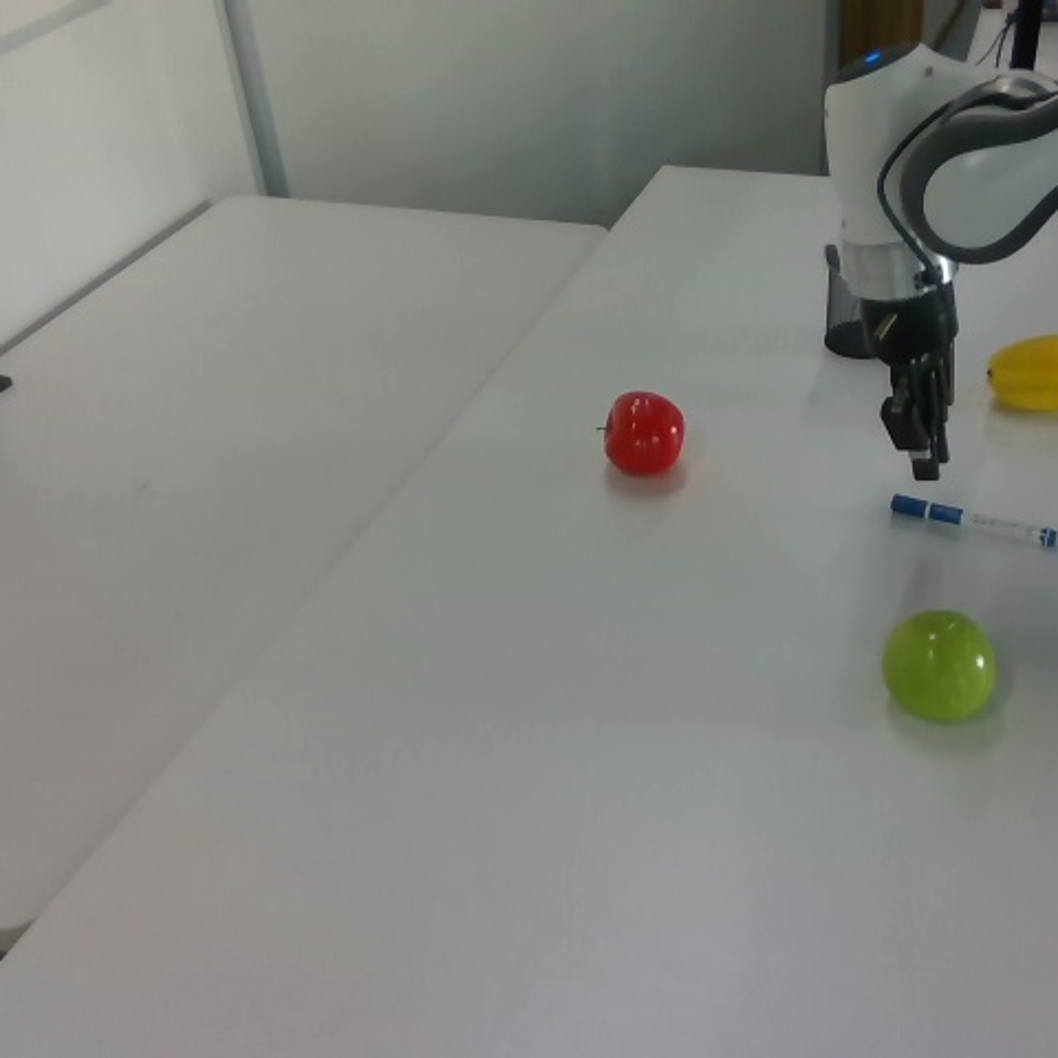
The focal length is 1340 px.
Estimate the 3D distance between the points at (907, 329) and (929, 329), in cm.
1.8
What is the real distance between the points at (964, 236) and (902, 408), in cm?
19.8
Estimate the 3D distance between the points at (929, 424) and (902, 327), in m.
0.096
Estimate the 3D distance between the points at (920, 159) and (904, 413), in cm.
23.1
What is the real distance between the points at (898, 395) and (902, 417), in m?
0.020
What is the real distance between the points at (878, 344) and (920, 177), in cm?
20.1
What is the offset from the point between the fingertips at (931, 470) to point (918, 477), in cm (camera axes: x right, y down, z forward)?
-1.7, 0.7, -2.1
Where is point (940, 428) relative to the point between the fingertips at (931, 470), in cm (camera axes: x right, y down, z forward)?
0.5, -3.6, -1.1
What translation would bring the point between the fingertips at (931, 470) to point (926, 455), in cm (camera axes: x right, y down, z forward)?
-1.3, -1.1, -3.8
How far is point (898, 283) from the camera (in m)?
1.046
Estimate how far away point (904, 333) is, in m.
1.075
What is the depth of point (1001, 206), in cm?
89.4
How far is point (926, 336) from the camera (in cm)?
107.4
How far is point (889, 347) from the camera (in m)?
1.088
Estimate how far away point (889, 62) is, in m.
0.973
